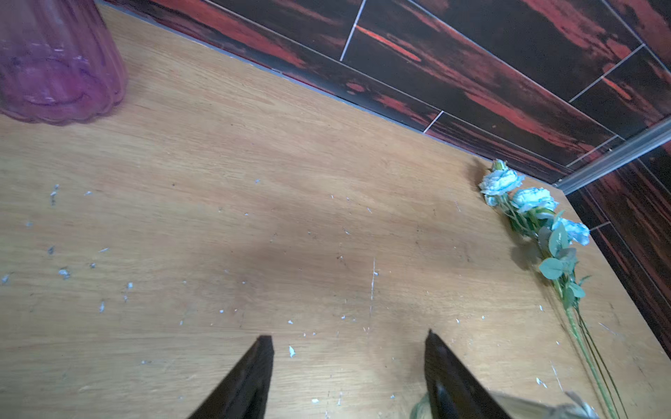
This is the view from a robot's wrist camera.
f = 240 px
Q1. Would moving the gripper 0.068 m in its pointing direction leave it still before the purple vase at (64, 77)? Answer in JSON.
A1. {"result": true}

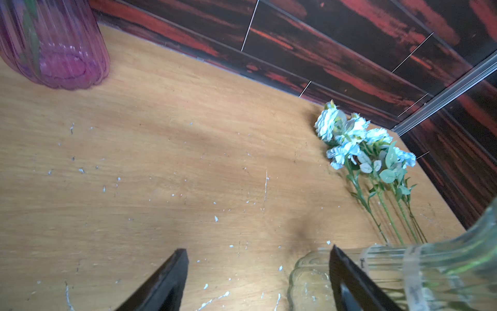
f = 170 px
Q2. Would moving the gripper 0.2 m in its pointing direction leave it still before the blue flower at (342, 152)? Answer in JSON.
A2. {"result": true}

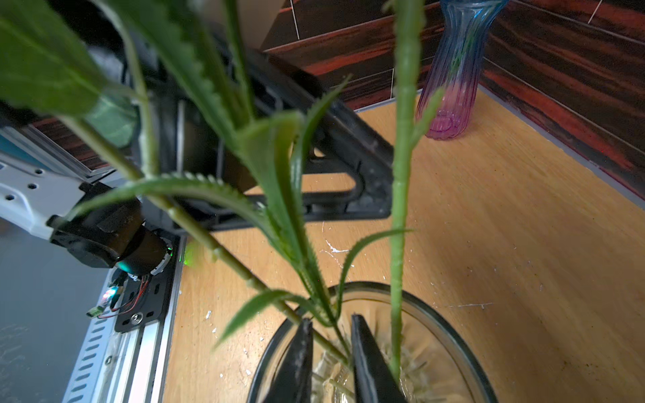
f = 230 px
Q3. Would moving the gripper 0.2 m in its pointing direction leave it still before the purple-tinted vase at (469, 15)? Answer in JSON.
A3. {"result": true}

